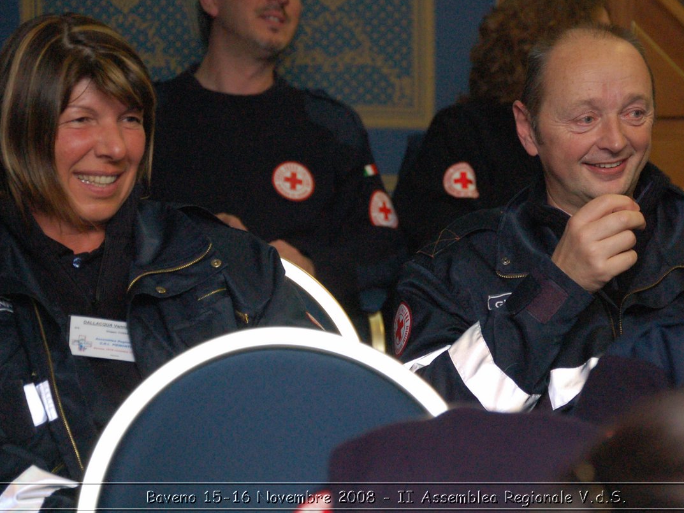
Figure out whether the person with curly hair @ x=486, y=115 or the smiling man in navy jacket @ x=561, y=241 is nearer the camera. The smiling man in navy jacket
